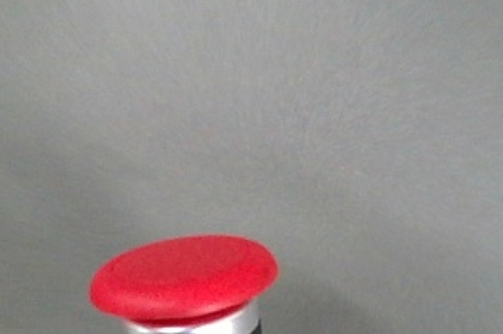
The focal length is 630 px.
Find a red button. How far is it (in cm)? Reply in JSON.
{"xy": [180, 279], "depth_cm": 12.8}
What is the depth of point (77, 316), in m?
0.226
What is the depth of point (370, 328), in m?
0.219
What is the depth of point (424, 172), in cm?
20.6
